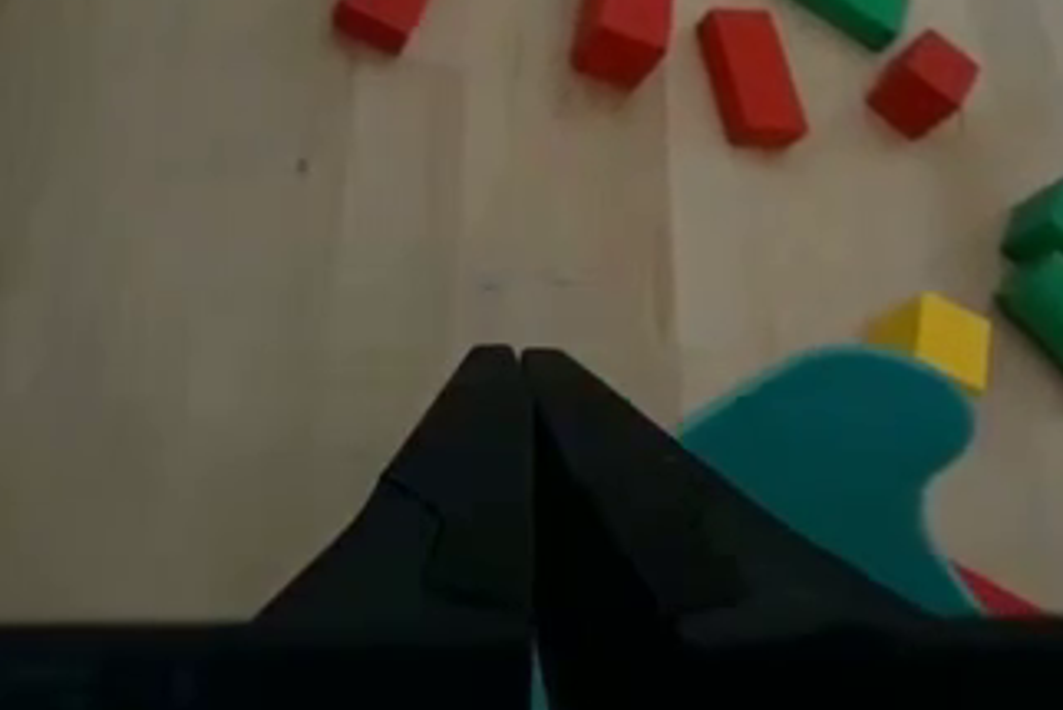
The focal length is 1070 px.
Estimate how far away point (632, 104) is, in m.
0.440
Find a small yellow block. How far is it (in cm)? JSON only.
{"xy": [929, 328], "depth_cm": 39.2}
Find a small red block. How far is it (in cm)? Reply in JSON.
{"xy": [737, 34], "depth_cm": 45.4}
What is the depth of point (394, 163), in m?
0.394
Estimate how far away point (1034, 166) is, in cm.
49.2
